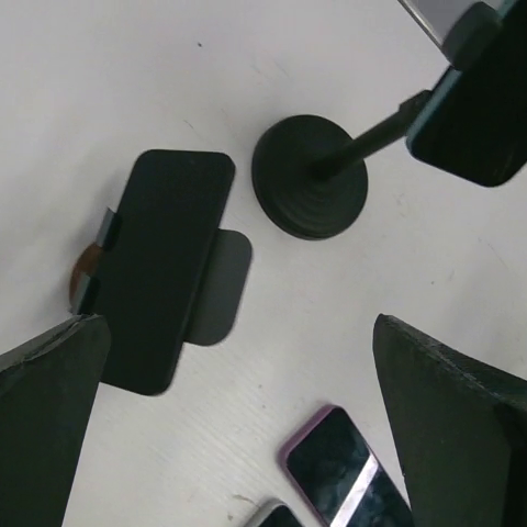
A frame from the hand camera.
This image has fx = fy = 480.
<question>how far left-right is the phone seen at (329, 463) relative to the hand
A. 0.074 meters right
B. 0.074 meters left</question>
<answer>A</answer>
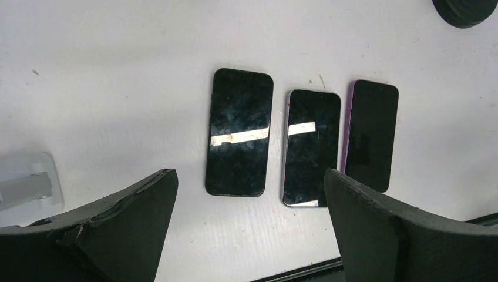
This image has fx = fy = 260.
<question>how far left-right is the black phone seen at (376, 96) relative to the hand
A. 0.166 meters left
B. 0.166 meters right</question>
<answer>B</answer>
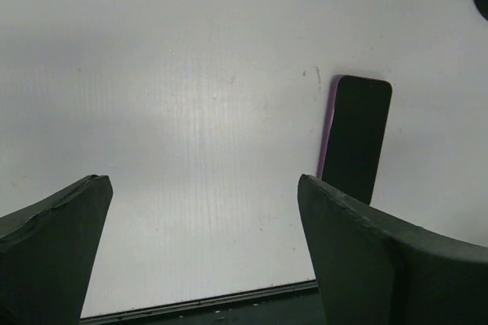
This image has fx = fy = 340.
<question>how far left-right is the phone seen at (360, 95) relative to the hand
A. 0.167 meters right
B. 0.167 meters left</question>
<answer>A</answer>
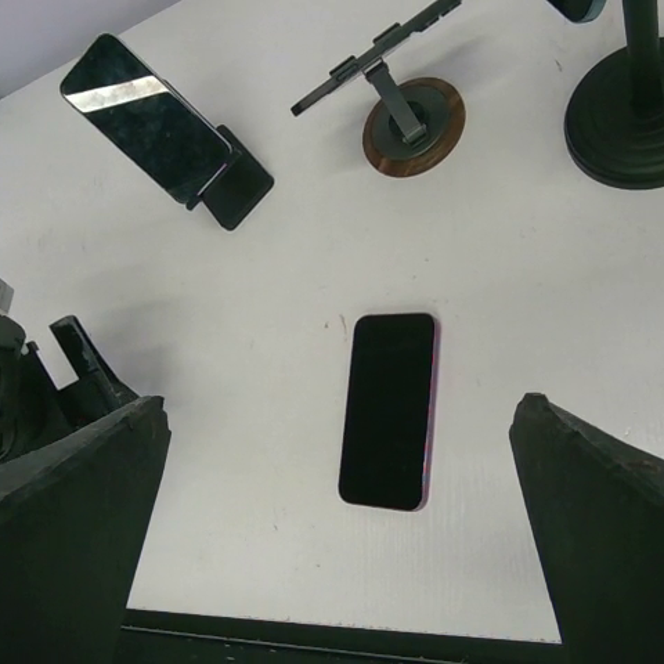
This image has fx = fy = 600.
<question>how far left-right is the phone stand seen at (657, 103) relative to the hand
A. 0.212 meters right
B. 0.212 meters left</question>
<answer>A</answer>
